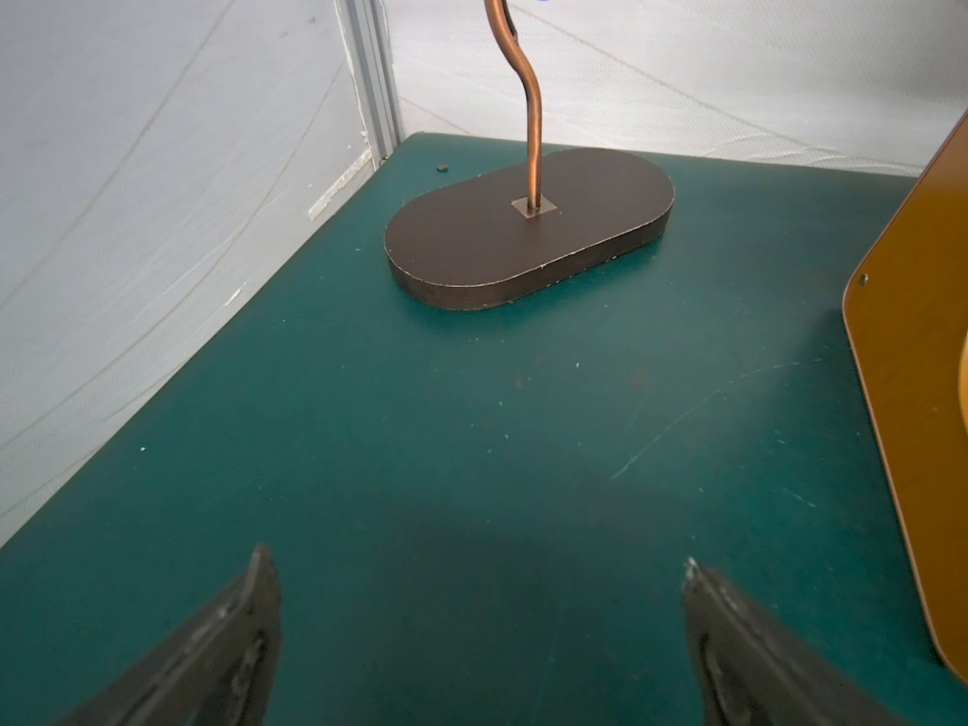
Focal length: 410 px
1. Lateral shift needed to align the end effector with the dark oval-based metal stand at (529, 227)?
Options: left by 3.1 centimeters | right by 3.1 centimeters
right by 3.1 centimeters
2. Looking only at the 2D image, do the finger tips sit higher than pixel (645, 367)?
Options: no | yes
no
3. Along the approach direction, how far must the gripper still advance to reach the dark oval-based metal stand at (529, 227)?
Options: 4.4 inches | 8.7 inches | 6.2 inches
8.7 inches
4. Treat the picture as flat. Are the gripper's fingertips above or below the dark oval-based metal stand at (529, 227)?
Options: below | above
below
